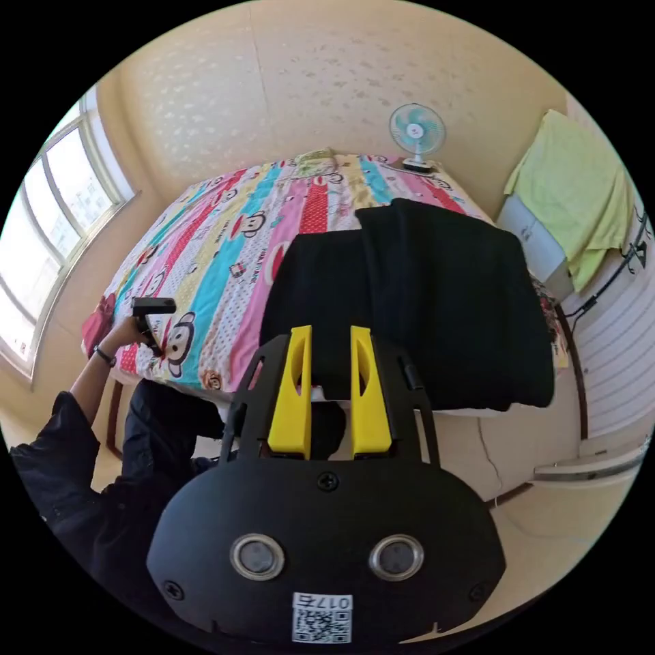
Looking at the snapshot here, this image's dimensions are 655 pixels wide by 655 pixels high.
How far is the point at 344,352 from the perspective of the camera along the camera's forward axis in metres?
0.267

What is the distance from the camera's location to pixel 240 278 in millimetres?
569

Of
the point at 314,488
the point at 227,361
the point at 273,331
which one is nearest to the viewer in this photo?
the point at 314,488

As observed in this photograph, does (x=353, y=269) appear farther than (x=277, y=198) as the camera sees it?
No

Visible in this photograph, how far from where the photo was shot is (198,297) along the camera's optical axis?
54.4 cm

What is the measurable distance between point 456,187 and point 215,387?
1.538 meters

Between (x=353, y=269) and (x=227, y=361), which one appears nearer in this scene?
(x=353, y=269)

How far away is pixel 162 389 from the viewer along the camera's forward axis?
506 millimetres

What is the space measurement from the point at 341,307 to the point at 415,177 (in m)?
1.180

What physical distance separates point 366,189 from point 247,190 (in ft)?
2.285

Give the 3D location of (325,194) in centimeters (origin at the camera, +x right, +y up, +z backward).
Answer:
(-0.3, 67.2, -76.9)

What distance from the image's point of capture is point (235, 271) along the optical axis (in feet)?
1.920

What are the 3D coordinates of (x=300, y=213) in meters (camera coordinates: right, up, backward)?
(-0.106, 0.513, -0.703)

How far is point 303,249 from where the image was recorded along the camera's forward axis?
370mm

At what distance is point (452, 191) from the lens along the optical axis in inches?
29.85

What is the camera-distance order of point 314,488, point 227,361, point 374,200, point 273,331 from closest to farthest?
point 314,488
point 273,331
point 227,361
point 374,200

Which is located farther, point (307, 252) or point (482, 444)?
point (482, 444)

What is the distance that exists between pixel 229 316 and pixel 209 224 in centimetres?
64.3

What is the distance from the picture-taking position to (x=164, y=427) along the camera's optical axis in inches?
17.11

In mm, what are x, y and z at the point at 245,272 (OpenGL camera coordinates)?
(-263, 207, -578)

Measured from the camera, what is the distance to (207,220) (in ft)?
2.555

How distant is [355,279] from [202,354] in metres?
0.440

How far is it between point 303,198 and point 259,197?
0.261 m
